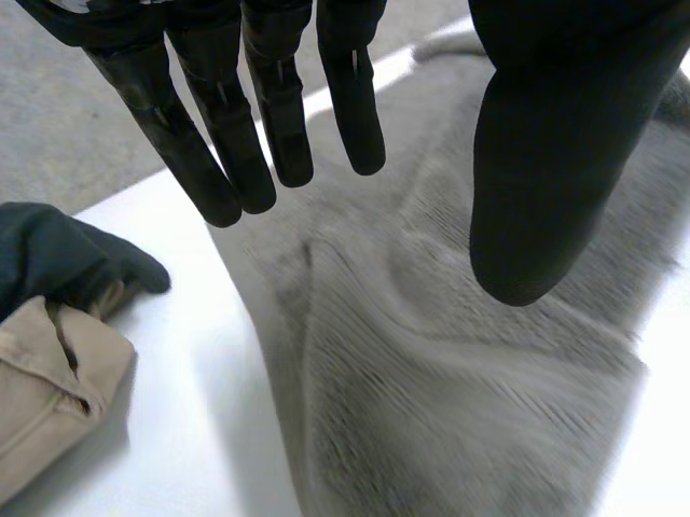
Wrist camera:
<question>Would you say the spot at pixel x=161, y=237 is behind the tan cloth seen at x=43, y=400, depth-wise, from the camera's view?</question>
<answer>yes</answer>
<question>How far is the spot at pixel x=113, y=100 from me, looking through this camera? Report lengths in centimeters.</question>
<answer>Somewhere near 57.6cm.</answer>
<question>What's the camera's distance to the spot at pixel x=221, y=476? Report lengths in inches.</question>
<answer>It's about 7.6in away.</answer>
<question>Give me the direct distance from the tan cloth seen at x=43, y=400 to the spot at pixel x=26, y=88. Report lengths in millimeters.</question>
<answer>roughly 516mm</answer>
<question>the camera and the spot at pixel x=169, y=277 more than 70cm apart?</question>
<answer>no</answer>
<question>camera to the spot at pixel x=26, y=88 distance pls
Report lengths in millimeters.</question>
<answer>I'd say 524mm.</answer>
